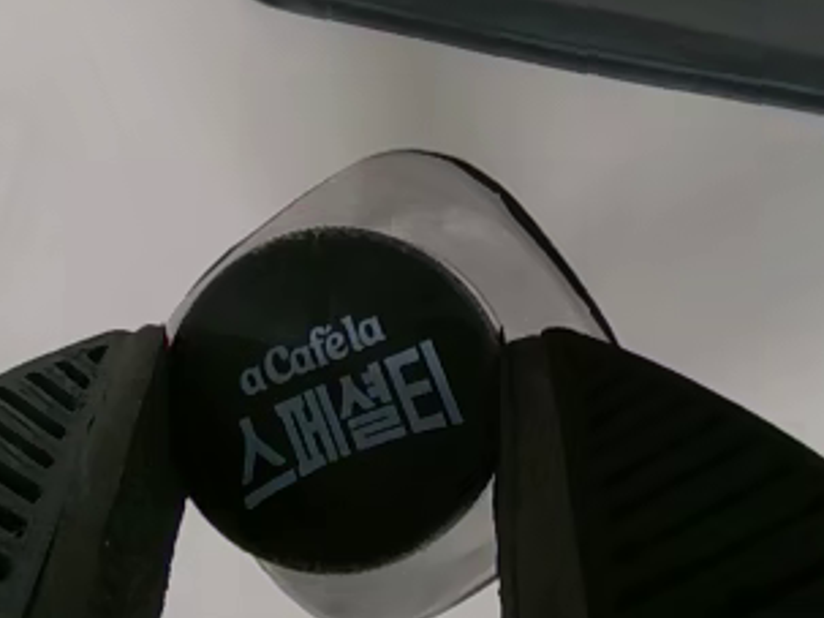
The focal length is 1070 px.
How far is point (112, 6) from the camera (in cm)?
36.2
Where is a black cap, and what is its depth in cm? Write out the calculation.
Pixel: (333, 358)
Opposite edges: (334, 230), (334, 570)
Size in pixels = 570 − 230 = 340 px
Real size ≈ 3.6 cm
Distance = focal length × real size / size in pixels = 1070 × 3.6 / 340 = 11.3 cm
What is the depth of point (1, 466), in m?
0.095
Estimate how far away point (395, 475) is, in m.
0.113
